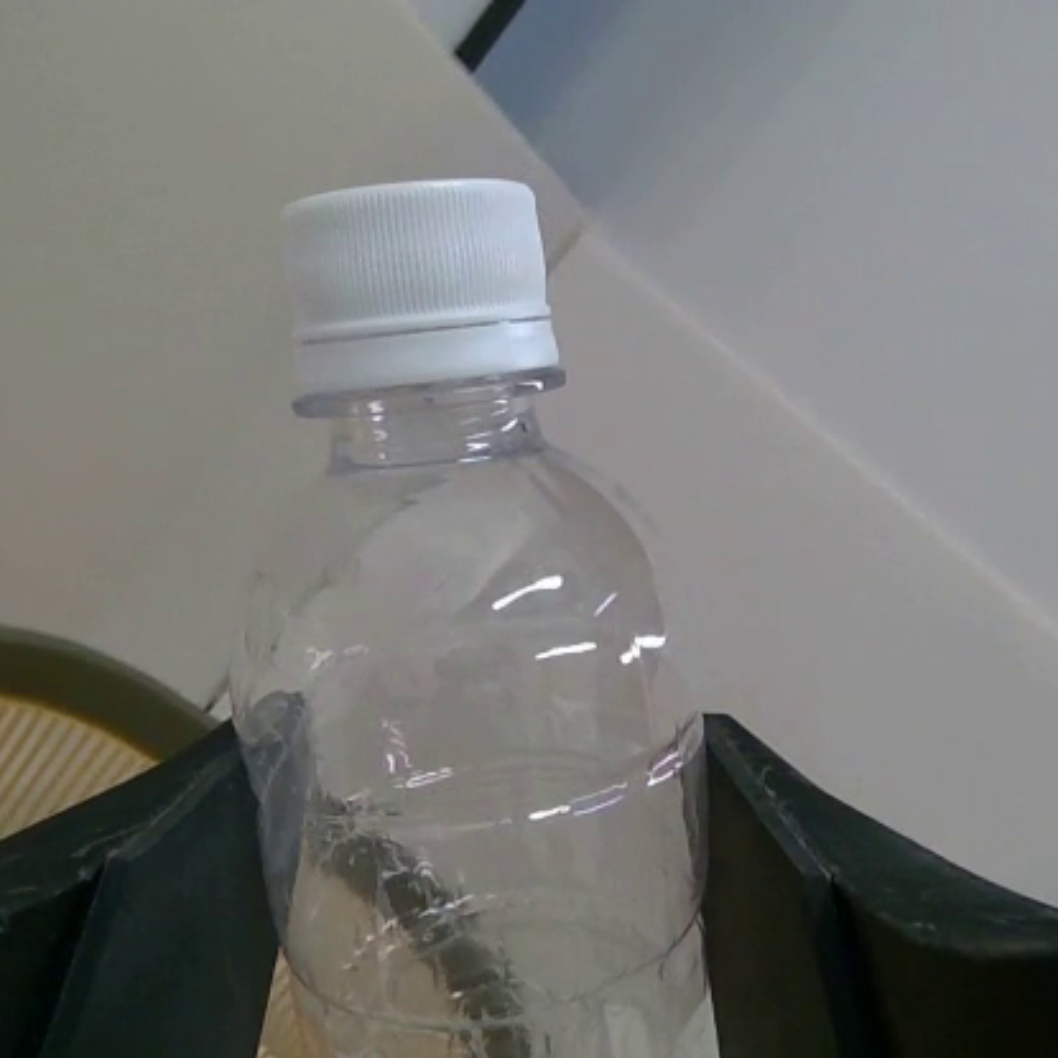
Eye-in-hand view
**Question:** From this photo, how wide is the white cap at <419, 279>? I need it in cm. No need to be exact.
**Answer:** 2 cm wide.

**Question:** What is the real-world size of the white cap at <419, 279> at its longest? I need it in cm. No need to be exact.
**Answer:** close to 3 cm

